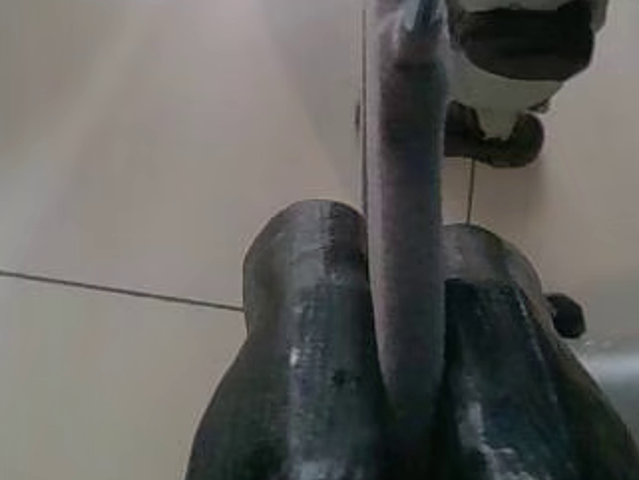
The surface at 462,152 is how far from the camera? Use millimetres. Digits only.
849
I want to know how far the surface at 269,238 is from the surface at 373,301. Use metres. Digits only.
0.027
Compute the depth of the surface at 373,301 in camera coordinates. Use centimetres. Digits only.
6.9
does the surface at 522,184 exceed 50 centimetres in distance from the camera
yes
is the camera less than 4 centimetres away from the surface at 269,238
no
